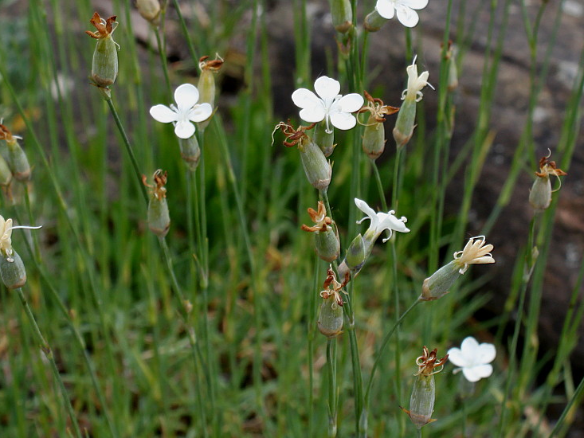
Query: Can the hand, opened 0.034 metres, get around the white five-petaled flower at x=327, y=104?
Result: yep
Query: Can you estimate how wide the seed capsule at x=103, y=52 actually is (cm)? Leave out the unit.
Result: 0.6
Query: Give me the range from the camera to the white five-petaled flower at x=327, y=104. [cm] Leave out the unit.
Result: 26.8
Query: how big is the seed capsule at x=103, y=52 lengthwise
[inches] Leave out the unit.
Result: 0.8
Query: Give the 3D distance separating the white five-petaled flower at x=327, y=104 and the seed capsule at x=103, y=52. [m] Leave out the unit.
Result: 0.060
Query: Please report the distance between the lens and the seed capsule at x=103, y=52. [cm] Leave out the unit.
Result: 27.0
